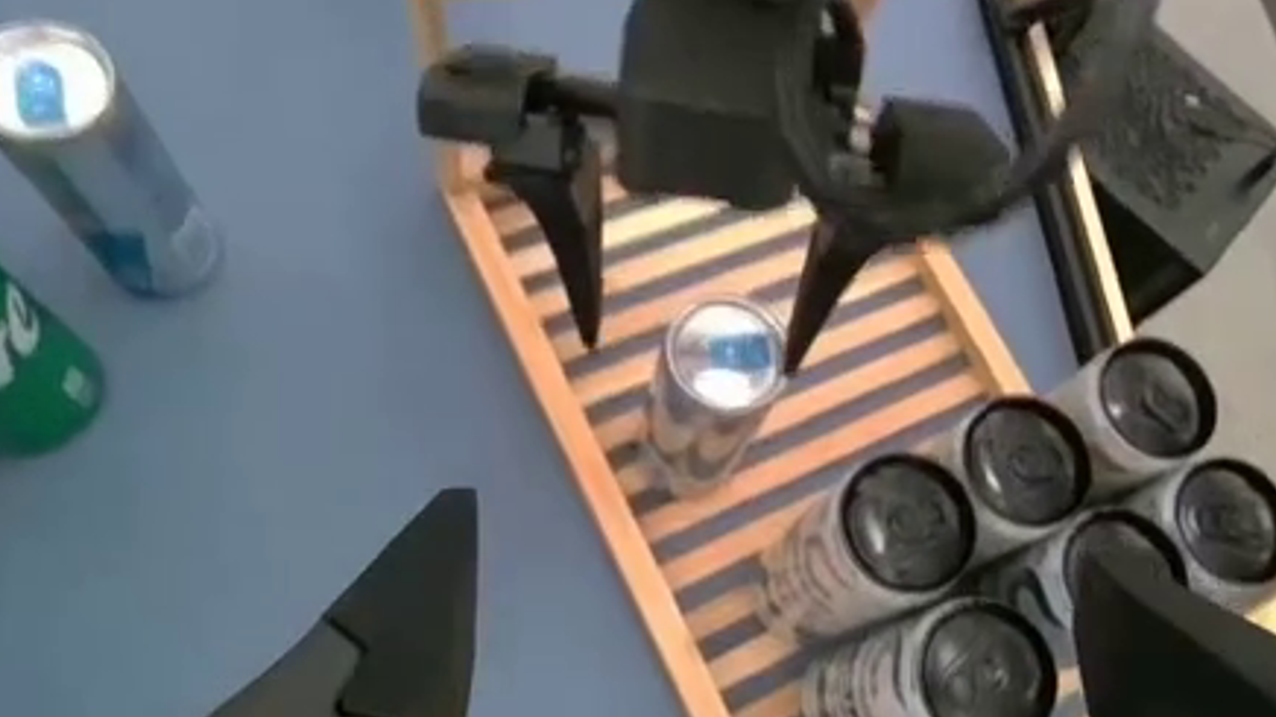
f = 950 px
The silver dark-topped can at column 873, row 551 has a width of 54 millimetres.
